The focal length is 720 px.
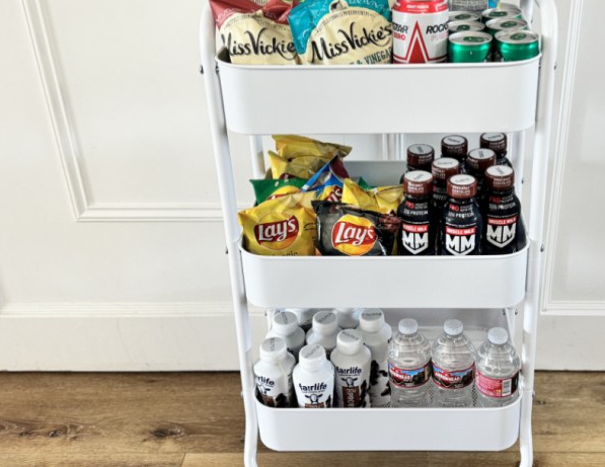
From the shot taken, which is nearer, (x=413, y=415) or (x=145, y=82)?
(x=413, y=415)

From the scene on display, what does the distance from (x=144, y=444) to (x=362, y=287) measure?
701 millimetres

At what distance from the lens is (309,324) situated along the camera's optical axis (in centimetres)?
131

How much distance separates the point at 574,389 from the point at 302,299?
31.1 inches

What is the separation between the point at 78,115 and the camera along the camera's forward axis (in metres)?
1.45

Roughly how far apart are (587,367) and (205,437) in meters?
0.84

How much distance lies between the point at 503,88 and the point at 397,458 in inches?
32.2

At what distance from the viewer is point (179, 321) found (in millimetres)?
1649

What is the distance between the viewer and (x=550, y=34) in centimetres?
91

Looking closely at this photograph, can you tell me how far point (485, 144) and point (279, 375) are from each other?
0.49 metres

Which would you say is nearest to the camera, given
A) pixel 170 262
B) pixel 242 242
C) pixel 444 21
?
pixel 444 21

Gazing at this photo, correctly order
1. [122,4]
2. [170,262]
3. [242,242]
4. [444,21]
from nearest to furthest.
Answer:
[444,21]
[242,242]
[122,4]
[170,262]

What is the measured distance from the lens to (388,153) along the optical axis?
1397mm

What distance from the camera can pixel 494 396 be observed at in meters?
1.14

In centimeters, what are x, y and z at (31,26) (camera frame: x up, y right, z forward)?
(38, -50, 135)

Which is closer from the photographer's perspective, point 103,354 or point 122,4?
point 122,4

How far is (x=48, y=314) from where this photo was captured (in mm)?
1672

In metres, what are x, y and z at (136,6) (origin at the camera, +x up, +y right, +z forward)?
(0.41, -0.30, 1.32)

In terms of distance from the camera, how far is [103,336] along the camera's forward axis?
1.69 m

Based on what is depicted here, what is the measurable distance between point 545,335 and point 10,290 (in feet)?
3.90

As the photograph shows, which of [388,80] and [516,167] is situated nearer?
[388,80]

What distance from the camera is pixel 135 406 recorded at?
162cm

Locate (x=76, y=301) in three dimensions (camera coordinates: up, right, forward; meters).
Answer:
(-0.15, -0.50, 1.66)
